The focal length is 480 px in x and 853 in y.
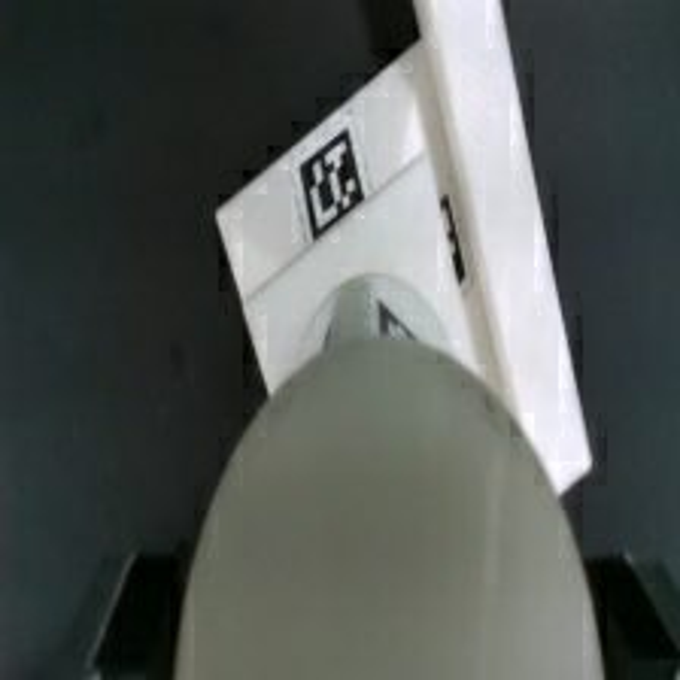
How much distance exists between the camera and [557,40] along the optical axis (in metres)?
0.180

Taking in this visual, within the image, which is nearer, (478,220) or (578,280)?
(478,220)

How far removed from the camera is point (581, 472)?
176 millimetres

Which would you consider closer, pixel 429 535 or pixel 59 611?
pixel 429 535

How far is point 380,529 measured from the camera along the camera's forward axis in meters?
0.065

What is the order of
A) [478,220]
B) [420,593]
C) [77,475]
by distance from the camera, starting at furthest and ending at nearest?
[77,475]
[478,220]
[420,593]

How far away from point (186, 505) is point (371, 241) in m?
0.125

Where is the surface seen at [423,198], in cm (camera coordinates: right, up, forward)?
(2.1, 2.0, 12.7)

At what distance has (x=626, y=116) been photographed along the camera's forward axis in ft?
0.605

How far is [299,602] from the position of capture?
6.3cm

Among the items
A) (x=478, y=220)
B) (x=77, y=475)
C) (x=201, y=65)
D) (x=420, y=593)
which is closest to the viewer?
(x=420, y=593)

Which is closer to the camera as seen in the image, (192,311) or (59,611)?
(192,311)

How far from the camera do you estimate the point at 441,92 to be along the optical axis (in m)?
0.162

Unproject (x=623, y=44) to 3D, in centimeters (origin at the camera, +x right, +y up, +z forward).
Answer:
(10.5, 6.1, 18.0)

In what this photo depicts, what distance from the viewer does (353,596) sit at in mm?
63

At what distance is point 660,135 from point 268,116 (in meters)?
0.151

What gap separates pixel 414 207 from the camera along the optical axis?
12.8cm

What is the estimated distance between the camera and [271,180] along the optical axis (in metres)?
0.178

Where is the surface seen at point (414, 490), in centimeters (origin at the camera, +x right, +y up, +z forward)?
(1.0, -1.2, 6.6)

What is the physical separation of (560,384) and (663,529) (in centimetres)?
8.2

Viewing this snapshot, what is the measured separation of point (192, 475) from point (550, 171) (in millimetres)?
163

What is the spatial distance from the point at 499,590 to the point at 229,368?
0.154m
